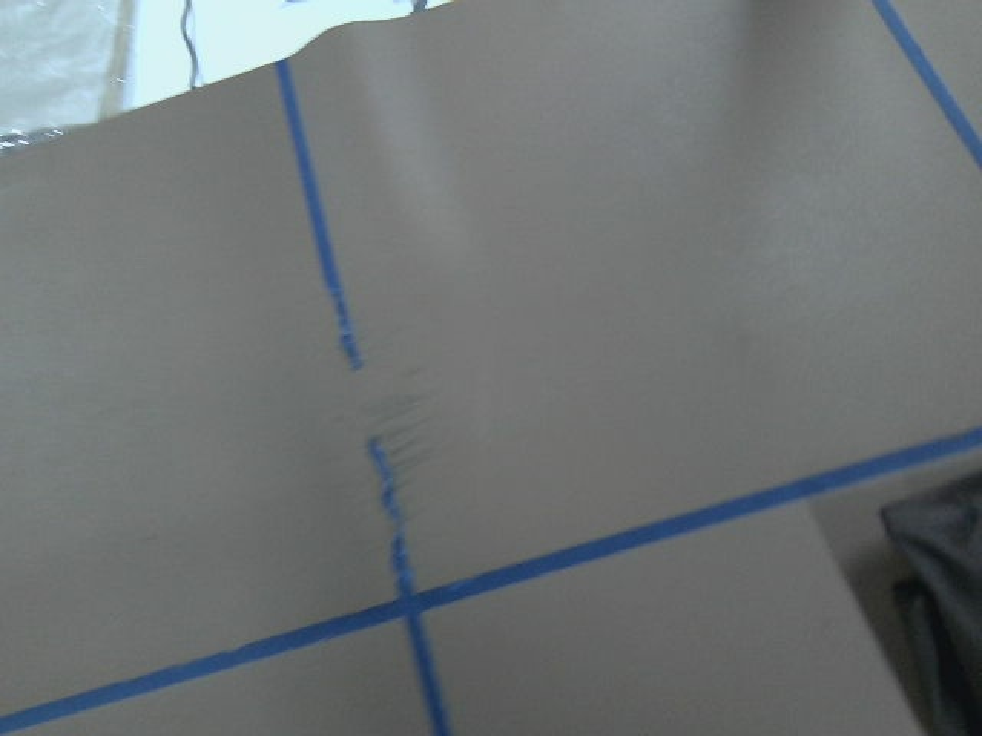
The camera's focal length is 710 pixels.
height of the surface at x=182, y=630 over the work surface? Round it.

It's 0 cm up.

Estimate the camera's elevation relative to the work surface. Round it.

It's 39 cm up.

